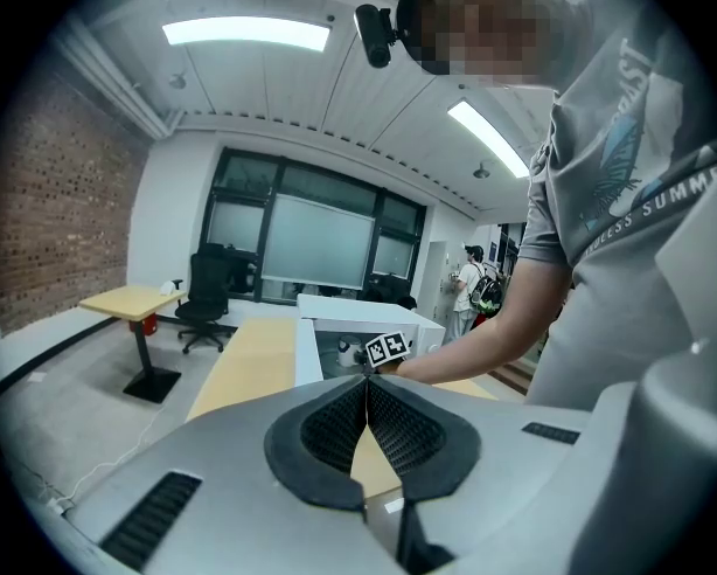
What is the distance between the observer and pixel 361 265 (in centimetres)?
310.7

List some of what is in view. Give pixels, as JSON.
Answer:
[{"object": "cup", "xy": [347, 352]}, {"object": "microwave", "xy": [376, 317]}]

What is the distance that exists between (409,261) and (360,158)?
205.4 cm

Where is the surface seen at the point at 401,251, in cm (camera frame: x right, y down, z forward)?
(82.3, -69.4, 331.8)

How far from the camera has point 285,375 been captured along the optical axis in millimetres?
564

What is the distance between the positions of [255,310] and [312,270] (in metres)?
1.086

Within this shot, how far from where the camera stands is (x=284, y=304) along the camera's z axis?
284.1 centimetres

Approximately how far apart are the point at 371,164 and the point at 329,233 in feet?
4.203

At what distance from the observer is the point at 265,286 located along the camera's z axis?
2.674 m

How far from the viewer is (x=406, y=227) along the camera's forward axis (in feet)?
10.871

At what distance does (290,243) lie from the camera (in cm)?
263.6

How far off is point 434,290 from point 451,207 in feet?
5.936

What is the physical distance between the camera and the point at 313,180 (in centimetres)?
260.7

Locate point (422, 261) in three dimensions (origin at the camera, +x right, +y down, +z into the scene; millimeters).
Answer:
(1203, -502, 3199)

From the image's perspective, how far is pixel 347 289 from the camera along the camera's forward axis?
10.253 feet

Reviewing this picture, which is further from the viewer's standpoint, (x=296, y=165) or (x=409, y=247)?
(x=409, y=247)

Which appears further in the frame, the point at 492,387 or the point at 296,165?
the point at 296,165

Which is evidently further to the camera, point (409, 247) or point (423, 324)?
point (409, 247)
